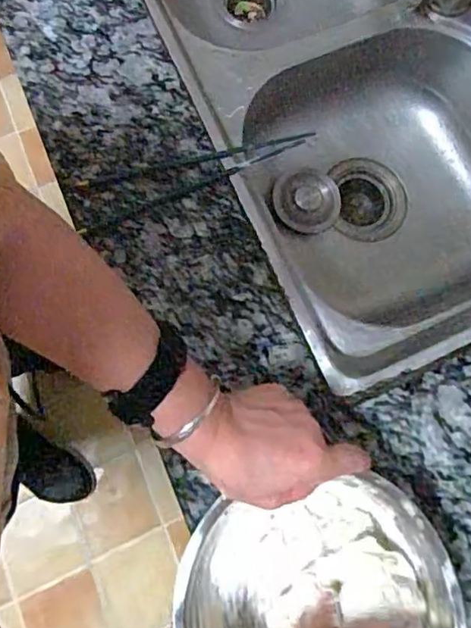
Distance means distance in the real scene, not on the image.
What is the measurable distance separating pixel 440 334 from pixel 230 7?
1.962 ft

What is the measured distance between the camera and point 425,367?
55.2cm

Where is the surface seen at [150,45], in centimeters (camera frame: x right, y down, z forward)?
(-9.1, -28.9, 55.3)

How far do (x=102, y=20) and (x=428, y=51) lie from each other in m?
0.398

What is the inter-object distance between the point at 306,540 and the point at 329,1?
75.3 cm

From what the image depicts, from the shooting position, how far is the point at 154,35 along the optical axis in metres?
0.554

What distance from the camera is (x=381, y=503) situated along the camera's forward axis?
1.631ft

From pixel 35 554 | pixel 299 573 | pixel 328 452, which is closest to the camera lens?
pixel 328 452

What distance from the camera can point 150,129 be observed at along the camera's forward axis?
0.548 meters

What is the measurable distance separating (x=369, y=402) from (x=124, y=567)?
0.905 meters

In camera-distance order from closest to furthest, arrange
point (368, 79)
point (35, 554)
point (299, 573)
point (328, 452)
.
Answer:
point (328, 452) → point (299, 573) → point (368, 79) → point (35, 554)

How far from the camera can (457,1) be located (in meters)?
0.602

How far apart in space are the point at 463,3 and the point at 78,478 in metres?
1.102

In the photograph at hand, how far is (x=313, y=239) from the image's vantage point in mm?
728

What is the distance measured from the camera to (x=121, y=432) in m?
1.260

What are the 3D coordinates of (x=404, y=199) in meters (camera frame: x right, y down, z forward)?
(0.218, -0.155, 0.742)

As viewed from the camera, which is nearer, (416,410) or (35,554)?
(416,410)

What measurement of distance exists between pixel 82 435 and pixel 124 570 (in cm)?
26.8

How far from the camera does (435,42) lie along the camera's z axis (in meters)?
0.648

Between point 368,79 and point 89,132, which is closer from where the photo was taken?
point 89,132

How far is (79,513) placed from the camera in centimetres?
125.6

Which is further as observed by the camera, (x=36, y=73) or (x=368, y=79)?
(x=368, y=79)

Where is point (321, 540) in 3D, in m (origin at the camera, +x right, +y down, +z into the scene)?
(0.066, 0.172, 0.527)
